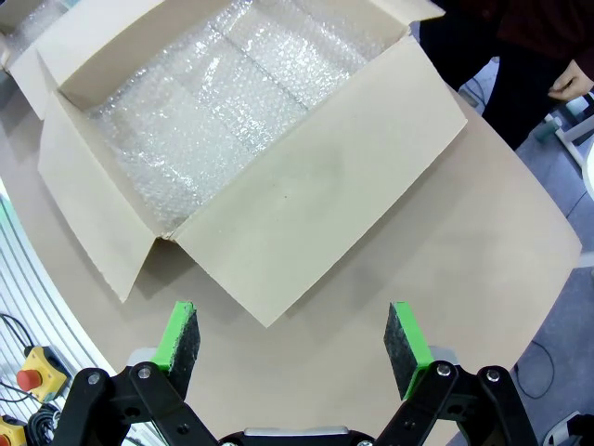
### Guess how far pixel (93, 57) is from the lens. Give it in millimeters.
328

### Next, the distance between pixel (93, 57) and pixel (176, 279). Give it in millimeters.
302

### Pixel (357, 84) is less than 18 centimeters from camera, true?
No.

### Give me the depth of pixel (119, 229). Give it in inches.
11.5

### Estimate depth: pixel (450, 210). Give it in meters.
0.395

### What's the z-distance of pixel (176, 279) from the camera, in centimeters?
37.1

